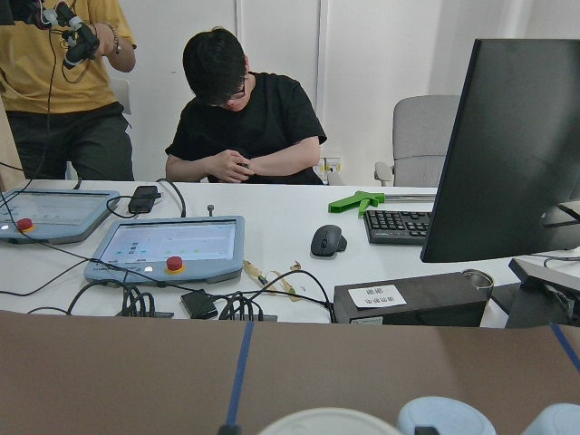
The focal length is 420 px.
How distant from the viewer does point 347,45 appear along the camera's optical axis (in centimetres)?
219.1

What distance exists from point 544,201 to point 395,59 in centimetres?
181.8

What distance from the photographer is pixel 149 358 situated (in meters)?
0.502

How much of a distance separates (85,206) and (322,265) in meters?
0.603

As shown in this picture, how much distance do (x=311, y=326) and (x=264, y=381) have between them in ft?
0.343

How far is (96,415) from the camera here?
1.419 ft

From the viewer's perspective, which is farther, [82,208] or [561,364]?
[82,208]

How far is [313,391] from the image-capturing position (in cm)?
46.2

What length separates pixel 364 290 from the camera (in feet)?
2.225

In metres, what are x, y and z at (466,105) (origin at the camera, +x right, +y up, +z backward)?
(0.209, 0.132, -0.501)

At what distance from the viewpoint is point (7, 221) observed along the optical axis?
953mm

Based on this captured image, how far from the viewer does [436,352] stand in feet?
1.684

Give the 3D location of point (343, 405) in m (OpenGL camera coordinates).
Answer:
(0.055, -0.202, -0.446)

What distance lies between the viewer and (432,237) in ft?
1.982

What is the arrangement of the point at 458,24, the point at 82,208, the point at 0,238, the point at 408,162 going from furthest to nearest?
the point at 458,24, the point at 408,162, the point at 82,208, the point at 0,238

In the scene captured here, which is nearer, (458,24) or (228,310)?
(228,310)

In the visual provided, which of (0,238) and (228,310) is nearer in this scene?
(228,310)

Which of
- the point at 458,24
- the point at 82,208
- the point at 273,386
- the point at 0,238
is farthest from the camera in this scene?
the point at 458,24

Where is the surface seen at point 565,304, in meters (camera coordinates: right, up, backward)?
(0.450, -0.144, -0.686)

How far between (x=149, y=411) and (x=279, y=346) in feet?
0.536

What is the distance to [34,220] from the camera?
3.144 ft

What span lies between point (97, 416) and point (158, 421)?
0.065 m

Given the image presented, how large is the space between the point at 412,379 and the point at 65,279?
665 millimetres
